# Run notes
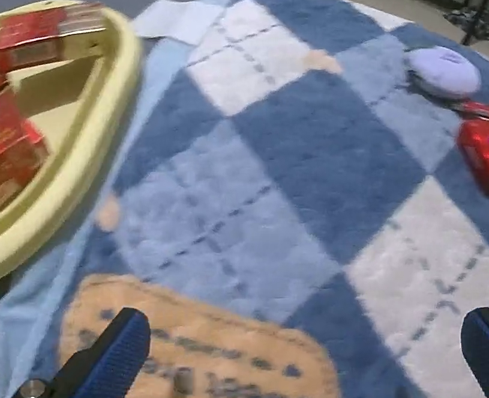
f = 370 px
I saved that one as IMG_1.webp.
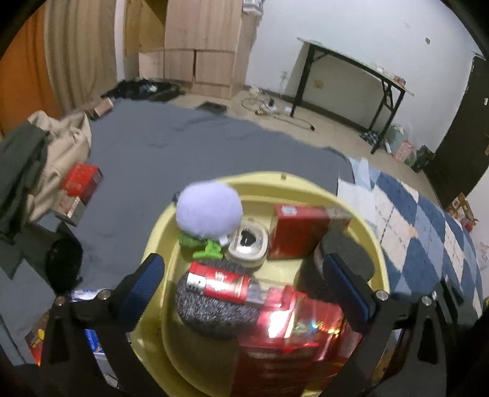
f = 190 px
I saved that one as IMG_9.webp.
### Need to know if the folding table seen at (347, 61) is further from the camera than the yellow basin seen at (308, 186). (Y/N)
Y

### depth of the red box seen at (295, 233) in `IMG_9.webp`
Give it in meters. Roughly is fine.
The camera is separated from the red box seen at (295, 233) in `IMG_9.webp` by 0.17 m.

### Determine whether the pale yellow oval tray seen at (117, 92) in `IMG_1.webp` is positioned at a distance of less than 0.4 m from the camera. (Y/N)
Y

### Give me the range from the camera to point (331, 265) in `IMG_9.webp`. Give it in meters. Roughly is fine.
The depth of point (331, 265) in `IMG_9.webp` is 0.10 m.

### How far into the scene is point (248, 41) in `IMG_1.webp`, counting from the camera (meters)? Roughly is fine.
Point (248, 41) in `IMG_1.webp` appears at a camera distance of 0.30 m.

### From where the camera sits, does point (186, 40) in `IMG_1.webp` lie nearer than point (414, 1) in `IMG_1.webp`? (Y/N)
Y

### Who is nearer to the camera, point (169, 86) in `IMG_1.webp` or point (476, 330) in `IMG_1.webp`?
Of the two, point (169, 86) in `IMG_1.webp` and point (476, 330) in `IMG_1.webp`, the one nearest the camera is point (476, 330) in `IMG_1.webp`.

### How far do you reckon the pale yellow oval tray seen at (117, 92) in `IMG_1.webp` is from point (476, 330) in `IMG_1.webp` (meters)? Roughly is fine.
The distance separating the pale yellow oval tray seen at (117, 92) in `IMG_1.webp` and point (476, 330) in `IMG_1.webp` is roughly 0.23 m.

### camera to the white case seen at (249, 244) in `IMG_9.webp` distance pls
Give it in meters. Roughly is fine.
The picture puts the white case seen at (249, 244) in `IMG_9.webp` at a depth of 0.17 m.

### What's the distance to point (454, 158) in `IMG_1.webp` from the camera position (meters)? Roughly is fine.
The estimated depth of point (454, 158) in `IMG_1.webp` from the camera is 0.24 m.

